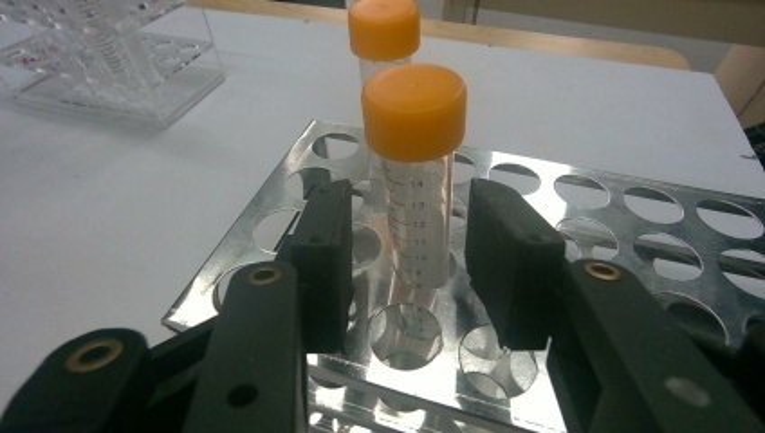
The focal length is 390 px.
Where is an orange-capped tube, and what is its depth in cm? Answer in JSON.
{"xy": [415, 94], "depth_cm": 7.3}
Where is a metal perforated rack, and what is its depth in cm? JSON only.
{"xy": [426, 376], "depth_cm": 9.2}
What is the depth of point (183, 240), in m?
0.219
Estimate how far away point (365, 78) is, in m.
0.124
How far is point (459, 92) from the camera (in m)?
0.073
